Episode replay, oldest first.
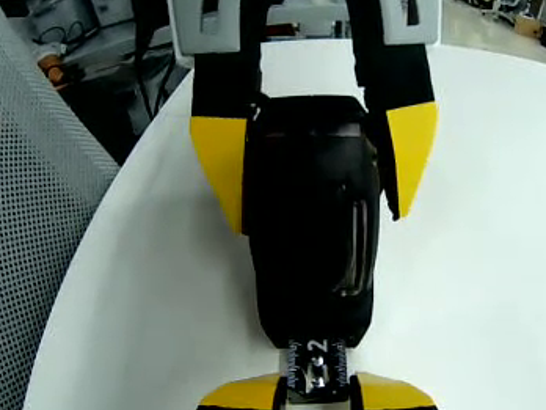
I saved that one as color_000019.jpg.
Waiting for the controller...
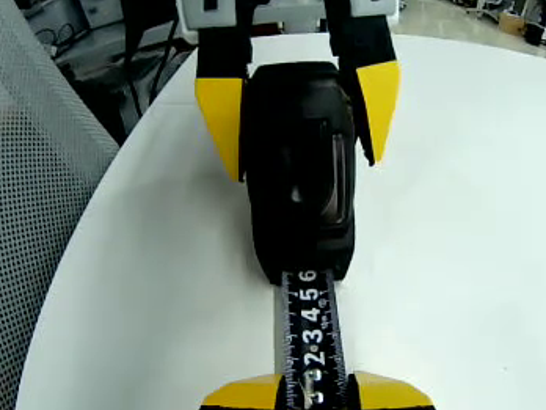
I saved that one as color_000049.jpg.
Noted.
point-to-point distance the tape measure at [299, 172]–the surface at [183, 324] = 3.5 inches.
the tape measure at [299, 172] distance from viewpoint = 4.7 inches.
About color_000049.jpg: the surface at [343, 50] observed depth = 5.1 inches.
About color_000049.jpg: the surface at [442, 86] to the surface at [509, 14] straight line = 178.2 inches.
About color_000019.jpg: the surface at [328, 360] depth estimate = 4.6 inches.
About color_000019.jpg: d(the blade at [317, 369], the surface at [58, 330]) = 5.7 inches.
